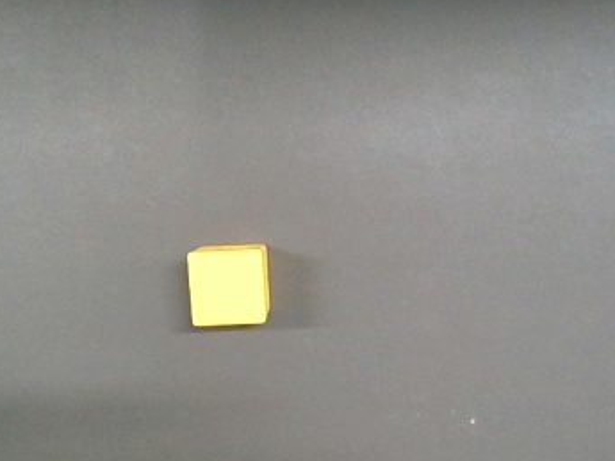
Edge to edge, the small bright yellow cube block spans 5 cm.
